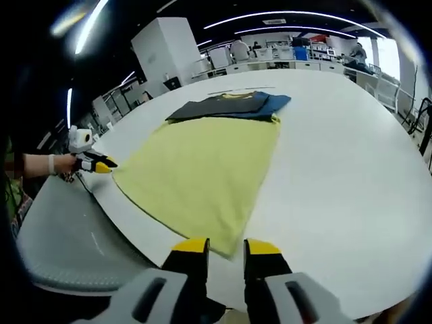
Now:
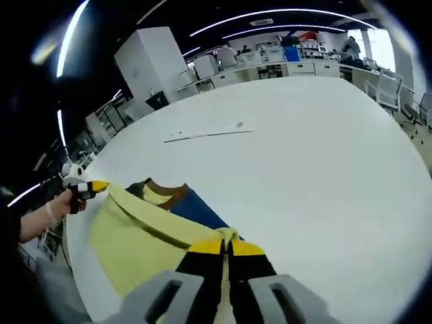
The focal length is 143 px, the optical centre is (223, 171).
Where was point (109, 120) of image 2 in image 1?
[115, 105]
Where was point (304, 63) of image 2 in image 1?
[311, 63]
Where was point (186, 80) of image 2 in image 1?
[201, 68]
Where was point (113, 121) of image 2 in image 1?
[119, 106]
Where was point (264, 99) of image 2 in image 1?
[277, 77]
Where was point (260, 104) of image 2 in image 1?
[275, 79]
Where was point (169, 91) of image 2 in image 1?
[183, 77]
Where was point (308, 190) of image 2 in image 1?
[305, 101]
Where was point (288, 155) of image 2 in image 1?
[294, 93]
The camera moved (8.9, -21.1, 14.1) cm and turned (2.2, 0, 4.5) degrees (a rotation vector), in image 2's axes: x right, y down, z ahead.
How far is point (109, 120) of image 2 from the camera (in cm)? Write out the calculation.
Match in image 1: (115, 105)
Lens distortion: too large to triangulate
Depth by eye ≈ 415.2 cm
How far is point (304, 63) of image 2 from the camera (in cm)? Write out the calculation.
Match in image 1: (311, 63)
Lens distortion: too large to triangulate
Depth by eye ≈ 126.1 cm
